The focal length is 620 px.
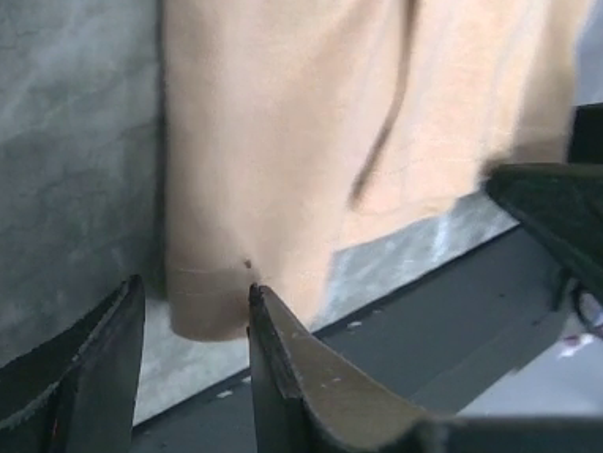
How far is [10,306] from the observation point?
0.420 feet

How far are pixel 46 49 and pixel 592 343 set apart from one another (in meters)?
0.558

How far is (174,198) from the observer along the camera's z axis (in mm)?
141

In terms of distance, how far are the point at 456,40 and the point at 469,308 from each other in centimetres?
16.4

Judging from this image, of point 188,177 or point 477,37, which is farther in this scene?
point 477,37

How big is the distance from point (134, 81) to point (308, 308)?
3.63 inches

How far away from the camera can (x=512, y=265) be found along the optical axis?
33.6 centimetres

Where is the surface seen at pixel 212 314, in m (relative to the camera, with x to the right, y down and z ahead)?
(-0.023, 0.023, 0.157)

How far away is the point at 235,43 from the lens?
131 millimetres

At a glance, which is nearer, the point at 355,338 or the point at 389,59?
the point at 389,59

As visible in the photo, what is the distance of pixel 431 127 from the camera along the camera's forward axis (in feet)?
0.646

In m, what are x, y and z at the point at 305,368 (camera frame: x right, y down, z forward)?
(0.000, 0.021, 0.093)

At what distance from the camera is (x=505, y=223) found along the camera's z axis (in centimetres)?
31.0

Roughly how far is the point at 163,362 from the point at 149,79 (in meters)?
0.082

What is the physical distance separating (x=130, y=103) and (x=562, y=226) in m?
0.166

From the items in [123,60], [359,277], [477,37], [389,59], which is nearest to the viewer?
[123,60]

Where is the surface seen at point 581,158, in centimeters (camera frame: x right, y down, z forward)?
(11.4, -2.8, 27.1)

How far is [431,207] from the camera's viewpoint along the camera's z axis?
22.2 centimetres

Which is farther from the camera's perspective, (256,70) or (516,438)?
(256,70)

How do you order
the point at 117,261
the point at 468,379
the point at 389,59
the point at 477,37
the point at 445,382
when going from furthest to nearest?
1. the point at 468,379
2. the point at 445,382
3. the point at 477,37
4. the point at 389,59
5. the point at 117,261

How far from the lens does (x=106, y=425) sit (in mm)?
104

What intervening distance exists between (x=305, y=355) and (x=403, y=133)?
104 mm

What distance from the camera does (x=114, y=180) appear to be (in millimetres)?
135
